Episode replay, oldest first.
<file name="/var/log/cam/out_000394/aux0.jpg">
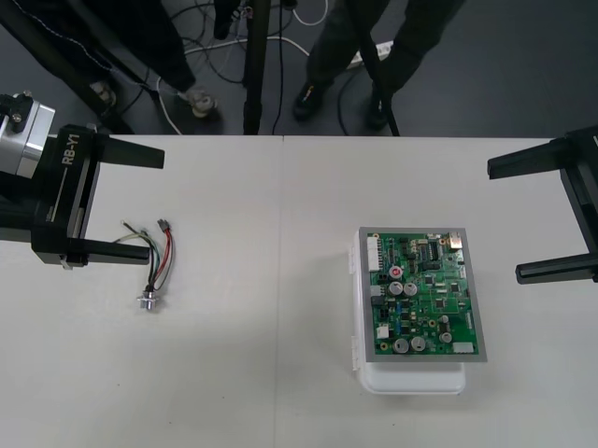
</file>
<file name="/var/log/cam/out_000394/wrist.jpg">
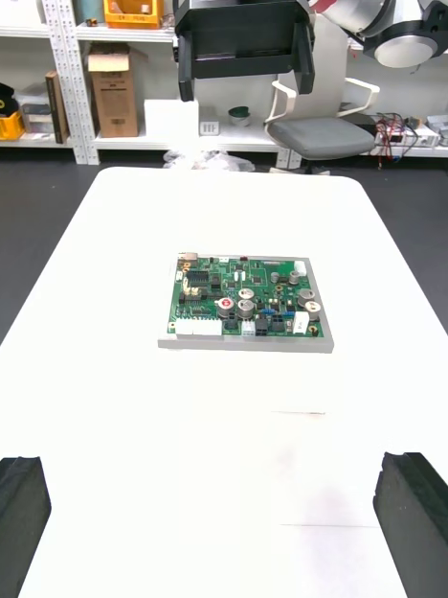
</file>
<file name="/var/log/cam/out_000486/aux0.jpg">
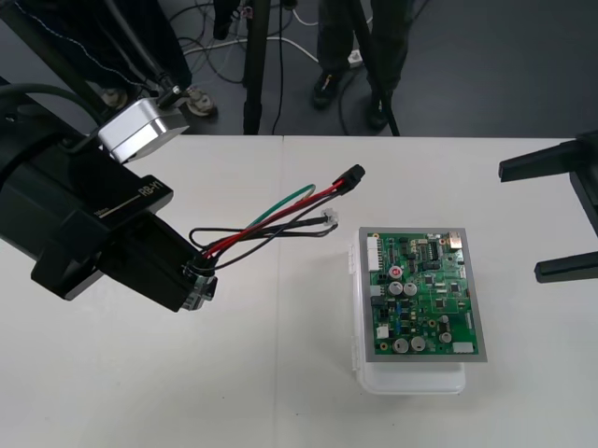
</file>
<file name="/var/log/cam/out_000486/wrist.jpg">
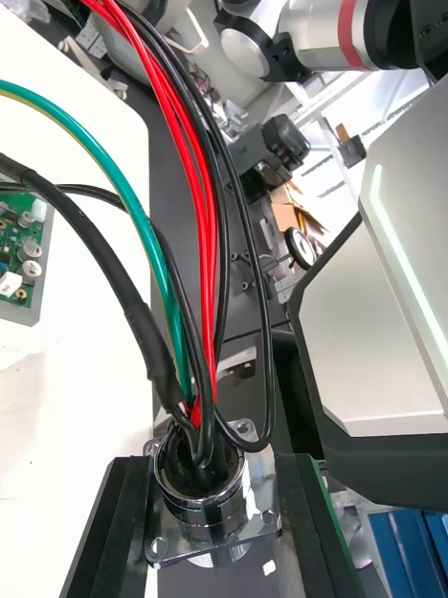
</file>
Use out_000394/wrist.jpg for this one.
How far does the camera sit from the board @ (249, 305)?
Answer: approx. 43.7 cm
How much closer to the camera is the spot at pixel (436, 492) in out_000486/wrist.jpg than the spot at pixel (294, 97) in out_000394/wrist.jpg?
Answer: 162.0 cm
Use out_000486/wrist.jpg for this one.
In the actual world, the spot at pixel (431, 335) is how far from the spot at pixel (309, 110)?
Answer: approx. 320.8 cm
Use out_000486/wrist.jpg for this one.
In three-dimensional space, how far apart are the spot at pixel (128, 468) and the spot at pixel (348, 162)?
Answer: approx. 351.7 cm
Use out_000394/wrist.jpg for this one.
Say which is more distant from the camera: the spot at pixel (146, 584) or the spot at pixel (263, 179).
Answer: the spot at pixel (263, 179)
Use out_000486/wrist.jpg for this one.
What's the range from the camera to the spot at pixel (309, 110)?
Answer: approx. 296.4 cm
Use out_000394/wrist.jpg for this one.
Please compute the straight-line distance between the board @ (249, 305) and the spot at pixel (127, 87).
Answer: approx. 244.0 cm
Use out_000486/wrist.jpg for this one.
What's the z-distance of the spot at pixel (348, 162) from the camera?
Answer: approx. 321.2 cm
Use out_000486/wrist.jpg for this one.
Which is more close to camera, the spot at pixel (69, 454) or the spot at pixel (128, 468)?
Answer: the spot at pixel (128, 468)
